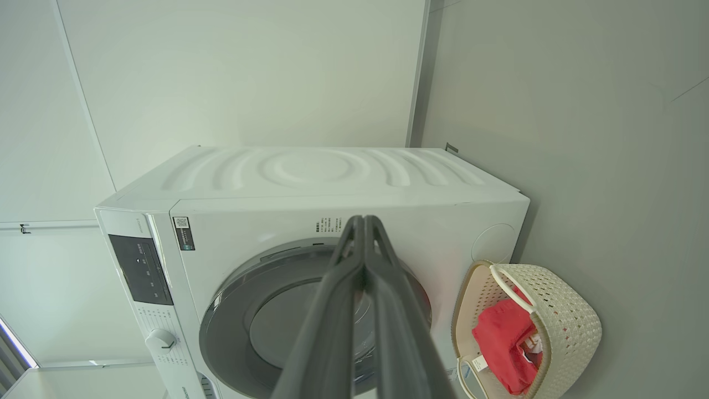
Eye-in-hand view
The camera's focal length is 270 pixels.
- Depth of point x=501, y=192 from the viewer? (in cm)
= 46.9
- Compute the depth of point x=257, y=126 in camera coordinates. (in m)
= 0.876
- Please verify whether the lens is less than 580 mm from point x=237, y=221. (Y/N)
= Y
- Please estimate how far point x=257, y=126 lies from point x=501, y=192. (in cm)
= 74.0
